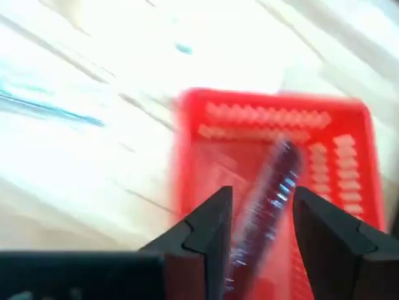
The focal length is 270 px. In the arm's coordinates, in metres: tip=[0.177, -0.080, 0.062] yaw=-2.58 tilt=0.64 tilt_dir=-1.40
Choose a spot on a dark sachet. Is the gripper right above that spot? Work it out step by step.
Dark sachet: pixel (281, 170)
Going straight down, the gripper lands at: (222, 204)
Offset right in the picture ≈ 0.035 m
Offset up in the picture ≈ 0.022 m
Picture right, in the arm's axes = (cos(yaw), sin(yaw)) = (cos(-2.58), sin(-2.58)) = (-0.846, -0.533)
Picture up, in the arm's axes = (-sin(yaw), cos(yaw)) = (0.533, -0.846)
Move = offset right · picture right + offset up · picture up = 0.035 · (-0.846, -0.533) + 0.022 · (0.533, -0.846) = (-0.018, -0.037) m
New position = tip + move = (0.177, -0.080) + (-0.018, -0.037) = (0.159, -0.117) m
Length of the move = √((-0.018)² + (-0.037)²) = 0.041 m
Lined up (within 0.02 m)? 0.041 ≥ 0.02, so no
